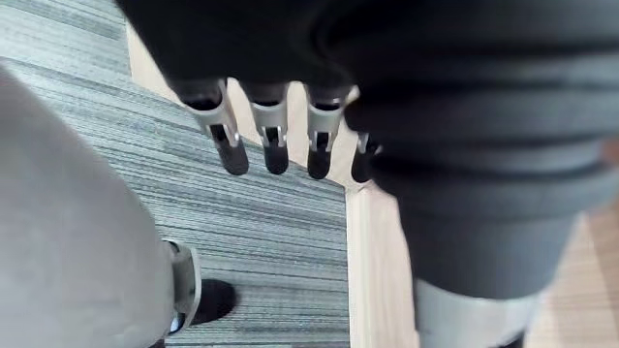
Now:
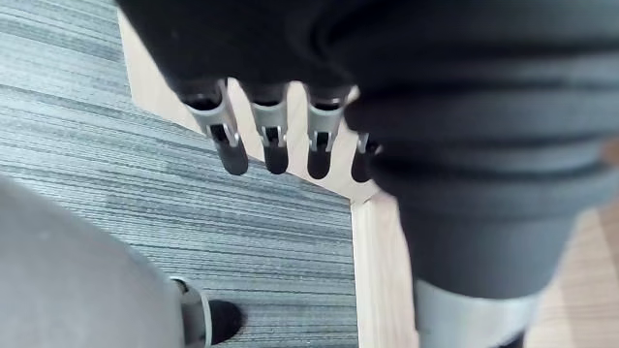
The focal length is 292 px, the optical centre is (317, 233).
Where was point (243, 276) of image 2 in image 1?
[238, 257]
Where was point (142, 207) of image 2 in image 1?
[139, 185]
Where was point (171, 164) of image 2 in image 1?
[169, 143]
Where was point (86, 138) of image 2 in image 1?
[84, 113]
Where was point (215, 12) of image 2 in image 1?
on the gripper
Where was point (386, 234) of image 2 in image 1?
[379, 221]
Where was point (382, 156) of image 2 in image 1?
on the gripper
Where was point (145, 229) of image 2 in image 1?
hidden
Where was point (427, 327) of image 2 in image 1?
on the gripper
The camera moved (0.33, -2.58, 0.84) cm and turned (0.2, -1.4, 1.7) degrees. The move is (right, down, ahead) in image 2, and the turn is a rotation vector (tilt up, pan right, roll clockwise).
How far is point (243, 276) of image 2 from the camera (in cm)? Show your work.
Match in image 1: (238, 257)
Lens distortion: small
Corrected for the turn = (238, 257) rotated by (-0.2, 1.4, -1.7) degrees = (246, 260)
Disparity in y = 260 - 276 = -16 px
Pixels from centre = 260 - 233 = 27 px
Depth = (focal length * move down - pixels from centre * move ahead) / disparity = (292 * (-2.58) - 27 * 0.84) / (-16) = (-753.36 - 22.68) / (-16) = -776.04 / (-16) = 48.5 cm
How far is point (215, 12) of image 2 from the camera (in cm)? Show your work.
Match in image 1: it moves with the camera, so can't triangulate
Depth by eye ~ 4.5 cm
